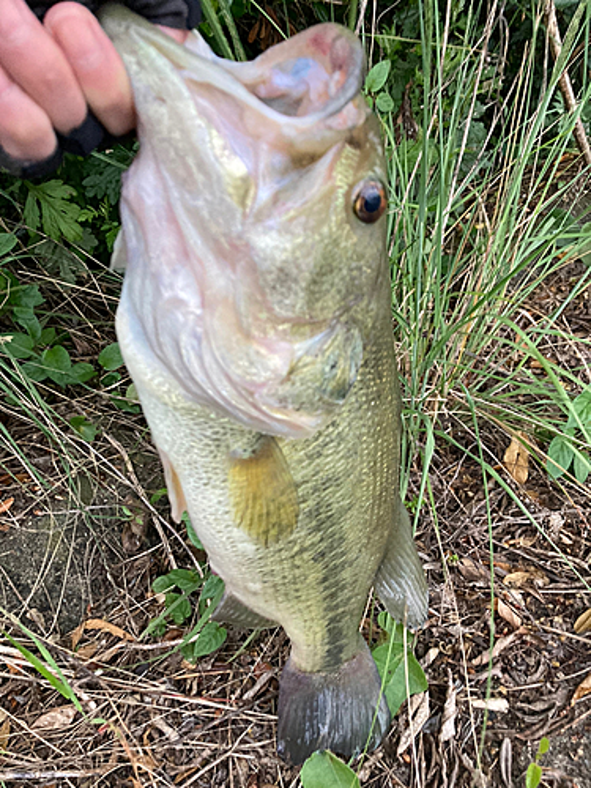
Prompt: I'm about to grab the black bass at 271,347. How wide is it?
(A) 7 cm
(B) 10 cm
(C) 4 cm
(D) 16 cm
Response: B

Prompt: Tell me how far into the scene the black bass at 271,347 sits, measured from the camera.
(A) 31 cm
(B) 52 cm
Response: A

